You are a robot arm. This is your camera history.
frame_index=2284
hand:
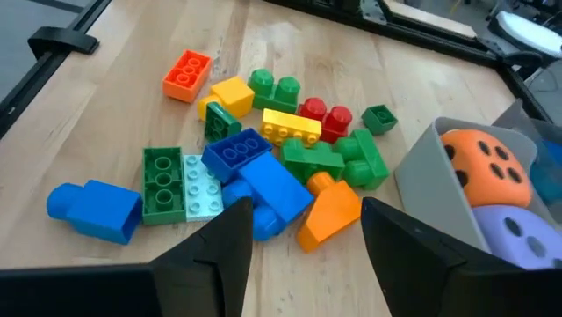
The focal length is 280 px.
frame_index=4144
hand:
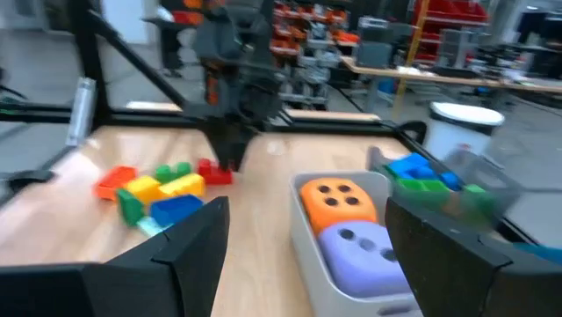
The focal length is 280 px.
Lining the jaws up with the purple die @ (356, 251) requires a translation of six centimetres to the right and eleven centimetres down.
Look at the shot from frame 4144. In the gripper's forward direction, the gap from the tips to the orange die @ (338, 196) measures twenty centimetres.
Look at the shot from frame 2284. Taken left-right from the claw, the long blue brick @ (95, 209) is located fourteen centimetres to the left.
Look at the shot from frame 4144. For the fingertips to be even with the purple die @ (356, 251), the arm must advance twelve centimetres.
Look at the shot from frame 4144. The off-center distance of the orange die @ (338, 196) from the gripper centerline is five centimetres to the right.
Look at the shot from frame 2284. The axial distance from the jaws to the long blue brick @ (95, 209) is eight centimetres.
